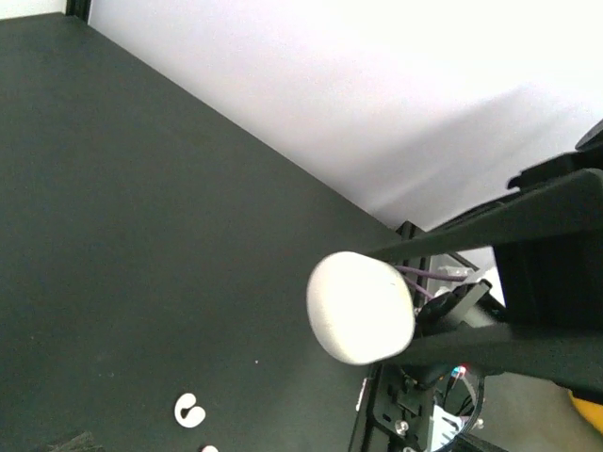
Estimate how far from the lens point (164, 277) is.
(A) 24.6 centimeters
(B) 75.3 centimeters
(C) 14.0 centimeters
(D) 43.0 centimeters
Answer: (D) 43.0 centimeters
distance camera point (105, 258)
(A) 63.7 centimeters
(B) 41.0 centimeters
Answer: (B) 41.0 centimeters
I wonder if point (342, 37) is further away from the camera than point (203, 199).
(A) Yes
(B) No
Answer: (A) Yes
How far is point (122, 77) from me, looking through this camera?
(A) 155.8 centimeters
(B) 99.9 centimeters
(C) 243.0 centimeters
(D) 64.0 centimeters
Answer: (D) 64.0 centimeters
